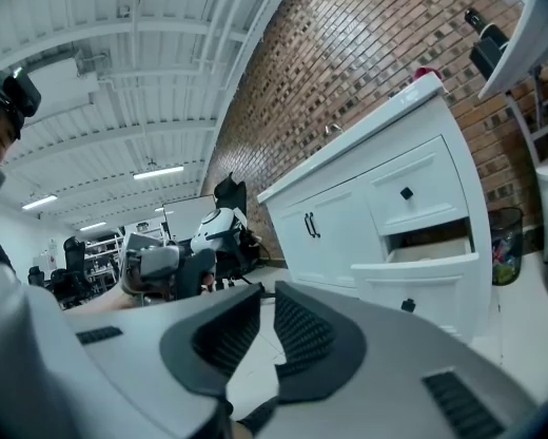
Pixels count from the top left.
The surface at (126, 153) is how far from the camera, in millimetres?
approximately 2541 mm
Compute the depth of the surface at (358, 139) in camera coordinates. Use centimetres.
approximately 41.9 cm
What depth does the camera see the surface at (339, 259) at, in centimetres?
approximately 69.0 cm
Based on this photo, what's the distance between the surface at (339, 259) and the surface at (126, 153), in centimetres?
approximately 430.7 cm
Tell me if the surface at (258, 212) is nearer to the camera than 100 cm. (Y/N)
N
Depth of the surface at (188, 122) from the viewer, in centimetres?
approximately 251.9 cm
